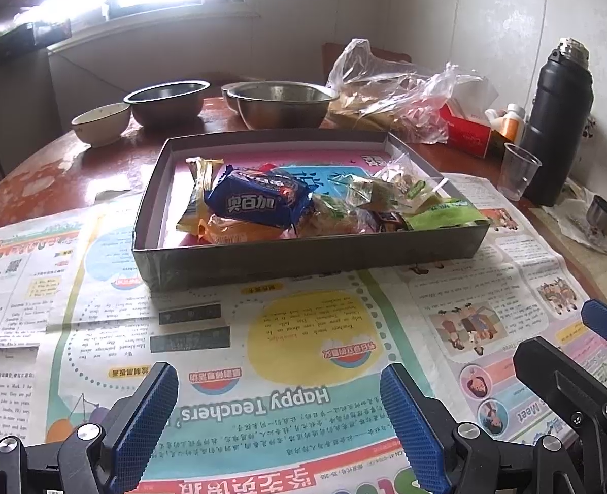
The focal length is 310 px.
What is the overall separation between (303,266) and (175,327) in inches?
4.01

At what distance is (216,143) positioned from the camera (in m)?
0.374

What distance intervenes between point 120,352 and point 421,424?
0.594 feet

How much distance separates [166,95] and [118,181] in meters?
0.314

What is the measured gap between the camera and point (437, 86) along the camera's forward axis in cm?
39.3

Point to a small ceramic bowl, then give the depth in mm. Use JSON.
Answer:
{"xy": [101, 120], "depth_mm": 407}

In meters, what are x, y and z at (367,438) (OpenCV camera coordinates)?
(0.037, 0.104, 0.147)

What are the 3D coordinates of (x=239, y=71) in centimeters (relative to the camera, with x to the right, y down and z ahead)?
(-26.7, -78.8, 121.9)

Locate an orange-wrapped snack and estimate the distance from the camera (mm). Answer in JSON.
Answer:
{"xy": [233, 230], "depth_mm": 214}

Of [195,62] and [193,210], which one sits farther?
[195,62]

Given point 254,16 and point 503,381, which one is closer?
point 503,381

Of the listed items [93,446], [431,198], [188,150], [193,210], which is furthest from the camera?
[188,150]

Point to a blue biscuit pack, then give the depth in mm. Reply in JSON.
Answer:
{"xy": [260, 200], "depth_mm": 205}

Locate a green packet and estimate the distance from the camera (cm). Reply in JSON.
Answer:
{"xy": [446, 215], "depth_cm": 26.4}

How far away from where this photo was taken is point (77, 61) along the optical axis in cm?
88.8

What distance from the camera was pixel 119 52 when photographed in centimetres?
96.1

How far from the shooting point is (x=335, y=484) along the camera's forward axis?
12.6cm

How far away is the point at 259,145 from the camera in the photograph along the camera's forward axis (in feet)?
1.277

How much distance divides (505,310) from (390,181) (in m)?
0.155

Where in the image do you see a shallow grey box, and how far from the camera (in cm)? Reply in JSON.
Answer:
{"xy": [303, 260], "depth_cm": 22.7}

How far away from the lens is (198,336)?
0.188 meters

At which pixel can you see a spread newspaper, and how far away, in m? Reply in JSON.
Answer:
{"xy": [237, 393], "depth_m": 0.162}

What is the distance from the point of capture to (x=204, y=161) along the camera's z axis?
29.5cm
